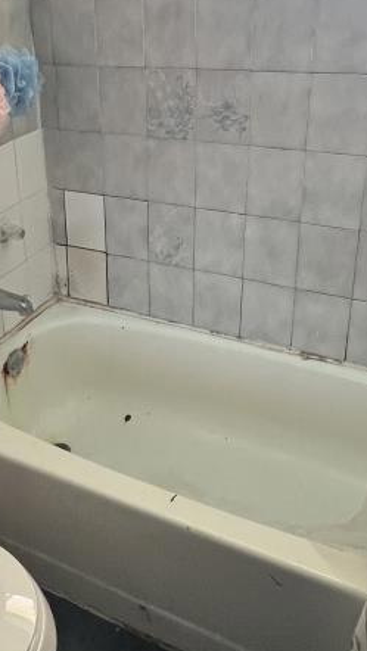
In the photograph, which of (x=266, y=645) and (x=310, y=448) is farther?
(x=310, y=448)

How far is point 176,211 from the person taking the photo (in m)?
1.87

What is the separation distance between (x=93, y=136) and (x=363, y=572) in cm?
126

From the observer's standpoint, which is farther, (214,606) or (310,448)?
(310,448)

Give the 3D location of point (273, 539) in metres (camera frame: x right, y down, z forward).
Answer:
(0.16, 0.40, 1.41)

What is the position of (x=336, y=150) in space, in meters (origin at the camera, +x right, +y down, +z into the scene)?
(0.37, -0.44, 1.64)

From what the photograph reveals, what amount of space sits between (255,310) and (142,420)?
504mm

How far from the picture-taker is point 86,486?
1.49 m

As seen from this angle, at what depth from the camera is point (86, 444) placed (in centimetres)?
204

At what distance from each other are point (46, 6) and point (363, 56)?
86 cm

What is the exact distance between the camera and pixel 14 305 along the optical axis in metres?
1.86

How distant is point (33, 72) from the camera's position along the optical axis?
165 centimetres

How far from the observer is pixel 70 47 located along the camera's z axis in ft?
5.67

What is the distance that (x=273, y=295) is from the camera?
6.24 ft

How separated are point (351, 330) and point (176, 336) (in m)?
0.50

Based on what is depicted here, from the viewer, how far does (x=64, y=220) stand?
2.03 m

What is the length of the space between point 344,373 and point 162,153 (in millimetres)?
777

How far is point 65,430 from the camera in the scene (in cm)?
206

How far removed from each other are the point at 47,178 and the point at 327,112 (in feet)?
2.84

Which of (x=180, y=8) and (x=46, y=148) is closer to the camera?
(x=180, y=8)

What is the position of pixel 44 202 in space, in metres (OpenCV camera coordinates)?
(-0.44, -0.40, 1.99)
